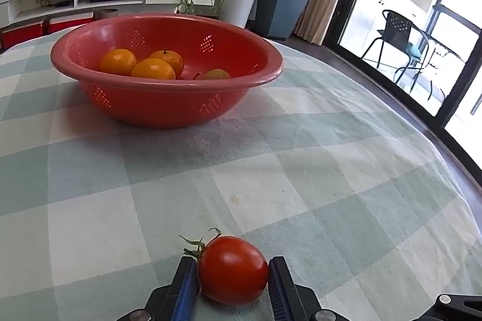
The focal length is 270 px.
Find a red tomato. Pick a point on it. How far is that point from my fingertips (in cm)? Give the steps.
Where the fingertips would meet: pixel (231, 267), depth ≈ 13.1 cm
Red tomato: pixel (231, 267), depth ≈ 10.7 cm
Forward = object depth − fingertip depth = 10.7 − 13.1 = -2.4 cm
Right of the fingertips ≈ 0.0 cm
Down from the fingertips ≈ -0.6 cm
Total distance = √(forward² + right² + down²) = √((-2.4)² + 0.0² + (-0.6)²) = 2.5 cm
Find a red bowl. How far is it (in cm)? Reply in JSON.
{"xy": [207, 44], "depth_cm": 26.4}
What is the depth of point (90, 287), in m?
0.113
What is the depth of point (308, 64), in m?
0.385
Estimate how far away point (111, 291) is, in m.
0.115
